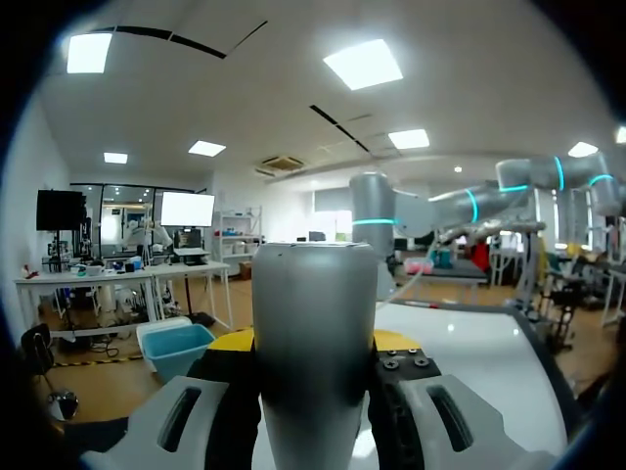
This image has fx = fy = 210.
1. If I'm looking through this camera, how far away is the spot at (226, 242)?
The camera is 4520 millimetres from the spot at (226, 242).
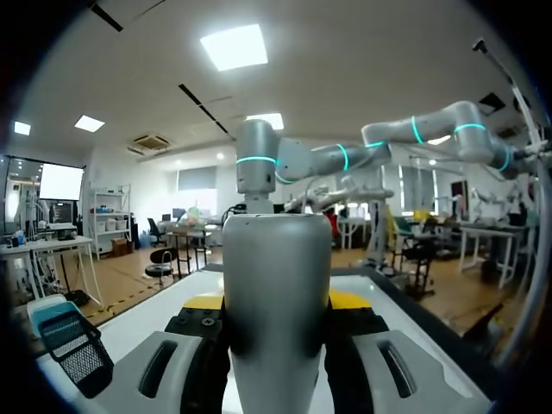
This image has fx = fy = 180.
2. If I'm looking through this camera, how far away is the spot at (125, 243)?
The camera is 3102 millimetres from the spot at (125, 243).
